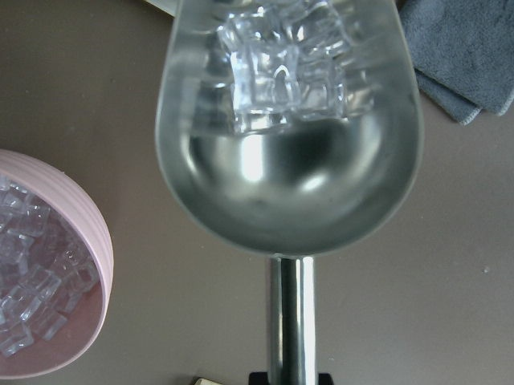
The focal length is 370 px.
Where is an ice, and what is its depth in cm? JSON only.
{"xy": [313, 24], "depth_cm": 14.9}
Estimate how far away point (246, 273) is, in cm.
38.5
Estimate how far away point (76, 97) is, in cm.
31.1
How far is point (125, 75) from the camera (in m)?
0.30
